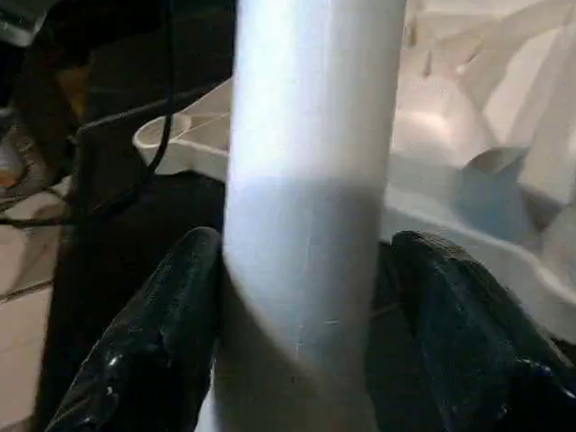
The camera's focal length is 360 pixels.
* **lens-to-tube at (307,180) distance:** 0.08 m
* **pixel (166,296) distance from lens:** 0.07 m
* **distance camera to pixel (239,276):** 0.08 m
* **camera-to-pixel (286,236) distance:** 0.08 m
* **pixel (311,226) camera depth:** 0.08 m
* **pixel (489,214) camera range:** 0.24 m
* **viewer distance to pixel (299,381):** 0.08 m
